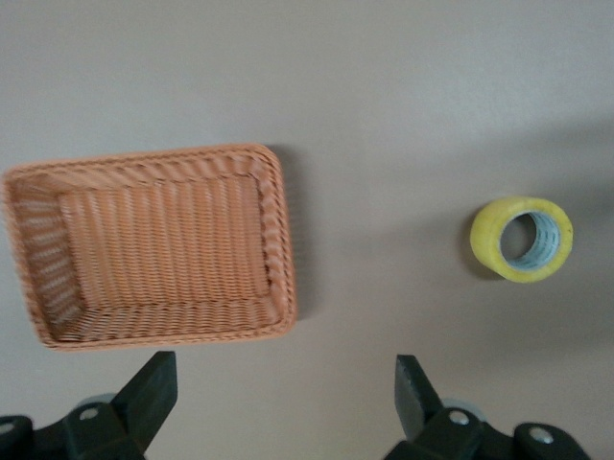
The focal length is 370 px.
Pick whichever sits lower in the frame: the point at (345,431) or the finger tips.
the point at (345,431)
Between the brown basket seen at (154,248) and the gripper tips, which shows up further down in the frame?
the gripper tips
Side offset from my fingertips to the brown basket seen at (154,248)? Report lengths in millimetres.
left by 207 millimetres
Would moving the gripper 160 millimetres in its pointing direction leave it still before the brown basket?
yes
